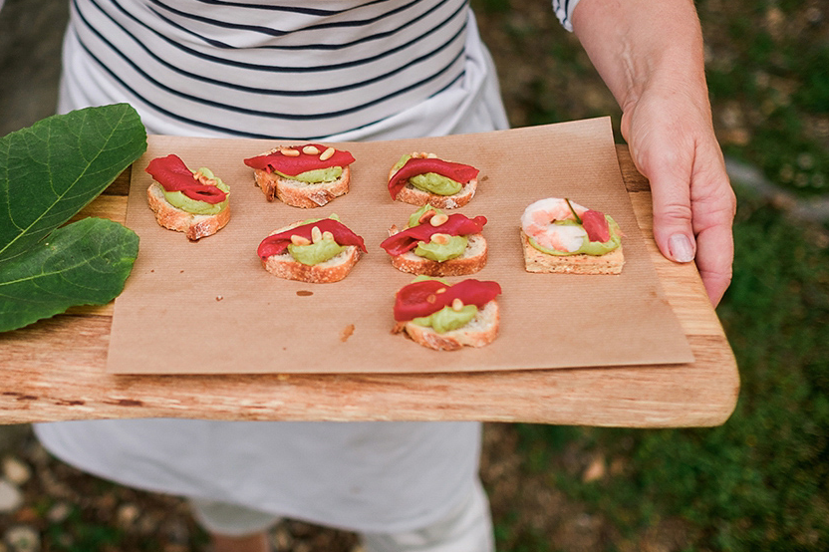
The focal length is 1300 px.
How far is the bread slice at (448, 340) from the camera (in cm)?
66.8
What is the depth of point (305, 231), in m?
0.728
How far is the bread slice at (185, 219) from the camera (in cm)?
74.7
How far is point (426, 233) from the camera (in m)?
0.727
